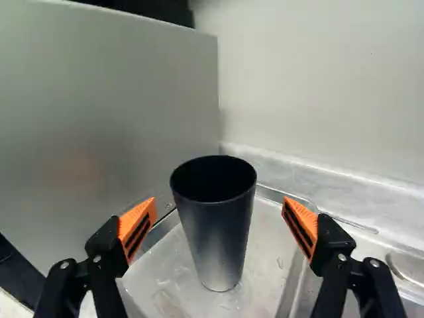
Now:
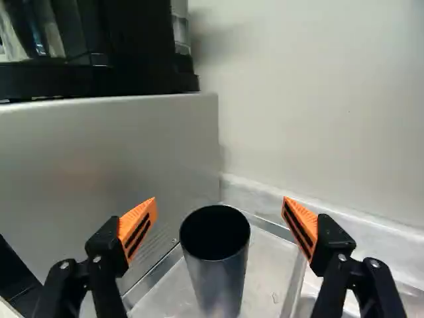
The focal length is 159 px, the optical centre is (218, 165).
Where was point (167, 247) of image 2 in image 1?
[162, 211]
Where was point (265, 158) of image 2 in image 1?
[270, 120]
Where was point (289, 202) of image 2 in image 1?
on the gripper
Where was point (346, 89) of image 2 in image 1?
[368, 26]
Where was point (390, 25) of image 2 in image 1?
out of view
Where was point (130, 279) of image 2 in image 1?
hidden
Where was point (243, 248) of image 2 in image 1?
[249, 190]
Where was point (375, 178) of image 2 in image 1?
[395, 134]
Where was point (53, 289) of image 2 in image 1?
on the gripper
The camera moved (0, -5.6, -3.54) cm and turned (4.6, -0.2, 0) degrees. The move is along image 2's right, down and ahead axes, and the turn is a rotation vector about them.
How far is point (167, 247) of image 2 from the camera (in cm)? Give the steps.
In image 1: (162, 211)
Lens distortion: small
Without the rotation = (162, 211) rotated by (-4.6, 0.2, 0) degrees = (161, 225)
Disparity in y = 225 - 247 = -22 px
Pixels from centre = 225 - 165 = 60 px
Depth = (focal length · move down - pixels from centre · move ahead) / disparity = (159 · (-5.6) - 60 · (-3.54)) / (-22) = (-890.4 - (-212.4)) / (-22) = -678 / (-22) = 30.8 cm
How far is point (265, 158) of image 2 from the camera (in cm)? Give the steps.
In image 1: (270, 120)
Lens distortion: small
Without the rotation = (270, 120) rotated by (-4.6, 0.2, 0) degrees = (270, 133)
Disparity in y = 133 - 158 = -25 px
Pixels from centre = 133 - 165 = -32 px
Depth = (focal length · move down - pixels from centre · move ahead) / disparity = (159 · (-5.6) - (-32) · (-3.54)) / (-25) = (-890.4 - 113.28) / (-25) = -1003.68 / (-25) = 40.1 cm
